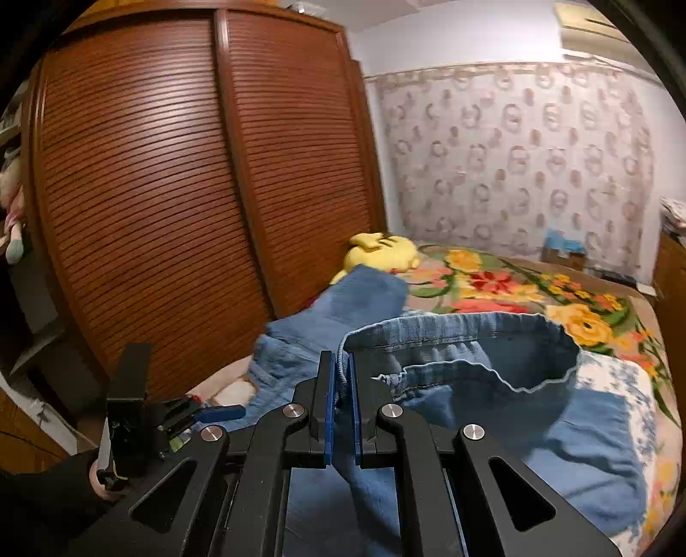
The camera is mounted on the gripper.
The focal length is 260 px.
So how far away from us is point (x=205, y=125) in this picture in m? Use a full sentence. The range from the camera to point (x=205, y=125) is 0.65 metres.
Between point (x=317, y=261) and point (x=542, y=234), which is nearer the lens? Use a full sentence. When point (x=542, y=234) and point (x=317, y=261) are compared by distance to the camera, the closer is point (x=317, y=261).
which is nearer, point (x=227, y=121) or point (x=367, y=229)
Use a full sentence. Between point (x=227, y=121) and point (x=367, y=229), the one that comes first in depth is point (x=227, y=121).
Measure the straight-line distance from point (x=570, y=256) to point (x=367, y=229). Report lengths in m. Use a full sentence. Point (x=570, y=256) and point (x=367, y=229) sit about 1.38 metres from each other.
